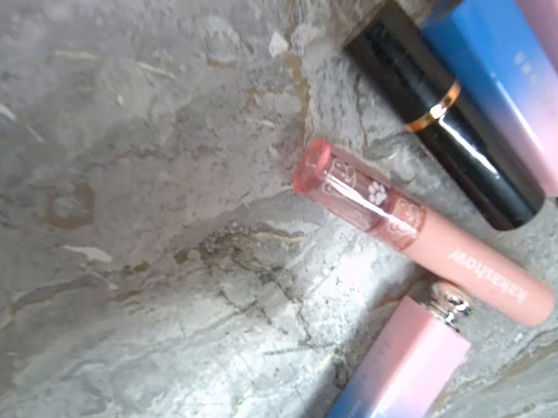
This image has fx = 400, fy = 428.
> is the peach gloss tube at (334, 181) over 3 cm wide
no
